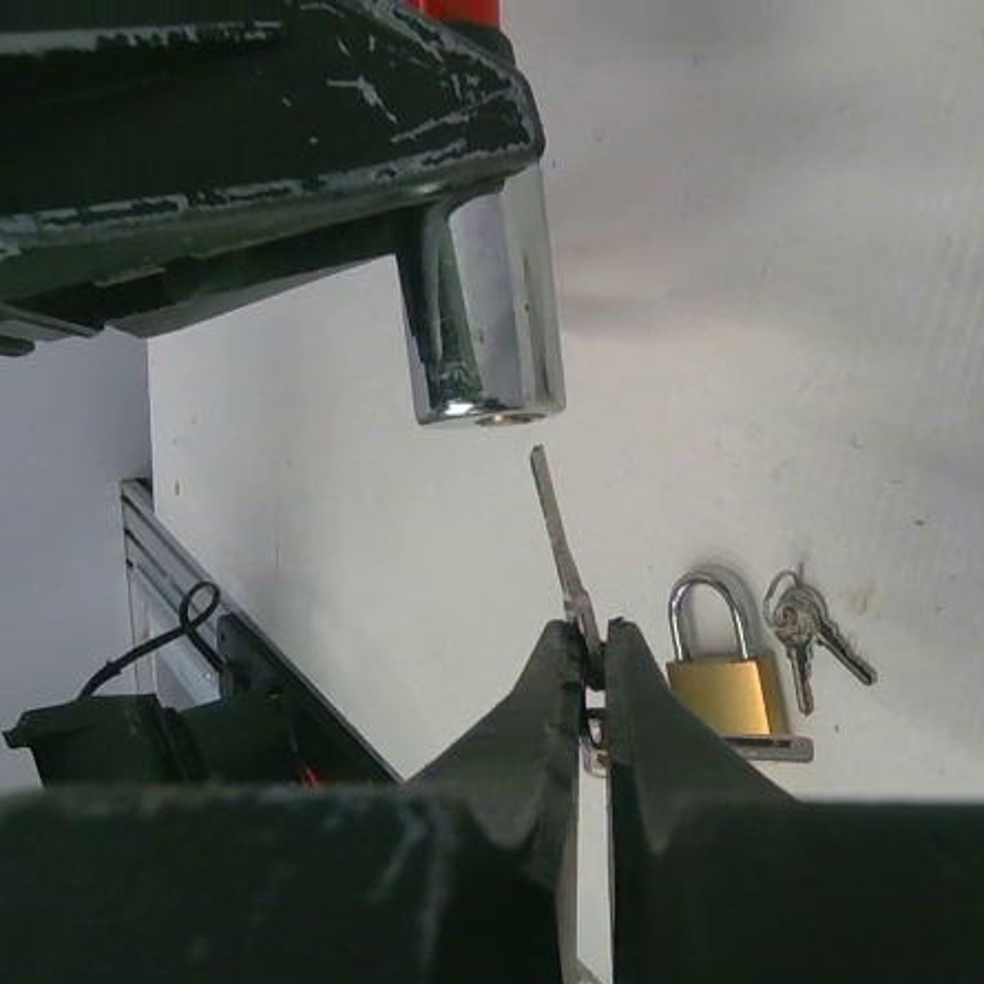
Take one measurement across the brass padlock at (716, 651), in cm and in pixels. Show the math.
True size ≈ 5.0 cm
Edges: (695, 573), (739, 735)
Size in the image = √((739 − 695)² + (735 − 573)²) = 168 px
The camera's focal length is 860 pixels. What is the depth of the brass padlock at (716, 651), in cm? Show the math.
Distance = focal length × true size / size in the image = 860 × 5.0 / 168 = 25.6 cm
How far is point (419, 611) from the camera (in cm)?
39.4
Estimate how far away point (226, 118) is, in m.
0.113
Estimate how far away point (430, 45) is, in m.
0.120
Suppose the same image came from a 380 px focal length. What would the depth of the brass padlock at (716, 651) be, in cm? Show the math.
Distance = focal length × true size / size in the image = 380 × 5.0 / 168 = 11.3 cm
